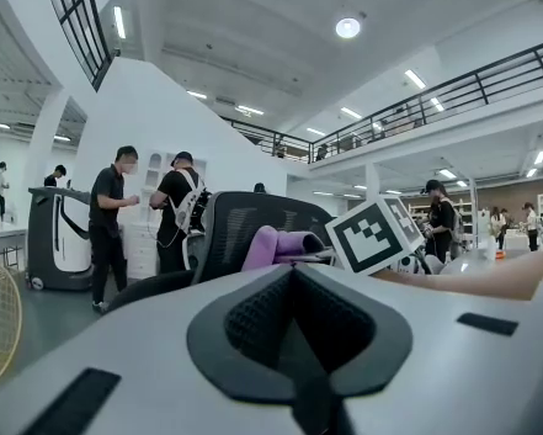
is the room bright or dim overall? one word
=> Bright
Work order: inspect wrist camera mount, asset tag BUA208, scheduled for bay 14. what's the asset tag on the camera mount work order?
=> The asset tag is BUA208.
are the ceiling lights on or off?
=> The ceiling lights are on.
Quick check: how far is the spot at [276, 242] from point [232, 27] (m)? Number only.
=> 6.00
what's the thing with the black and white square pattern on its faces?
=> A cube with fiducial markers
